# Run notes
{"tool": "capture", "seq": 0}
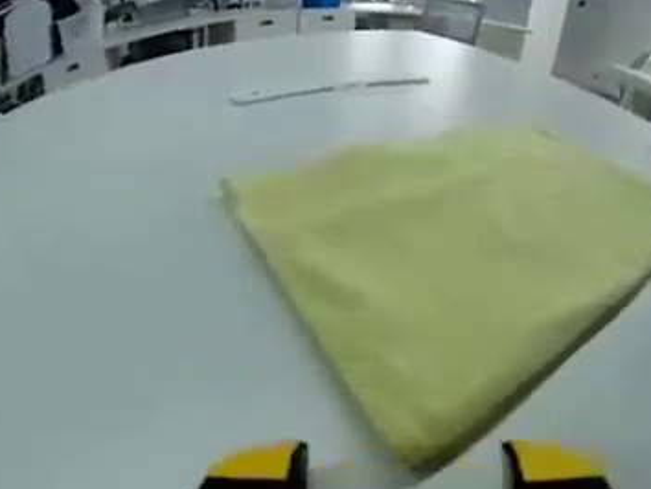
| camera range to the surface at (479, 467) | 0.119 metres. |
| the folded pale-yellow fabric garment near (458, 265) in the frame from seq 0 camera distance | 0.206 metres. |
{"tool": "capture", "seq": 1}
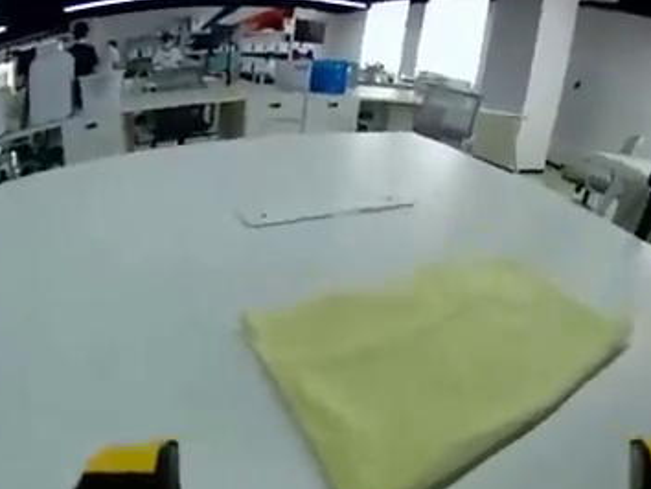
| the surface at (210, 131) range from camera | 3.177 metres. |
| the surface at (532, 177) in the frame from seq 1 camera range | 4.205 metres. |
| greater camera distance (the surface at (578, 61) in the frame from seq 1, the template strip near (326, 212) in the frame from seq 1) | The surface at (578, 61) in the frame from seq 1. |
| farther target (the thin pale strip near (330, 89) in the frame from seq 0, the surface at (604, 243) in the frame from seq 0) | The thin pale strip near (330, 89) in the frame from seq 0. |
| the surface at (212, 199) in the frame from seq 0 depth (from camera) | 0.275 metres. |
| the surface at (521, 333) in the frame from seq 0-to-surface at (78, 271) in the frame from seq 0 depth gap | 0.050 metres. |
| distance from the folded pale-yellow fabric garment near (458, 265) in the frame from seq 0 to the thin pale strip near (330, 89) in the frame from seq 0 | 0.375 metres. |
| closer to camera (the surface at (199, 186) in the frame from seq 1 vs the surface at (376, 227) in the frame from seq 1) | The surface at (376, 227) in the frame from seq 1. |
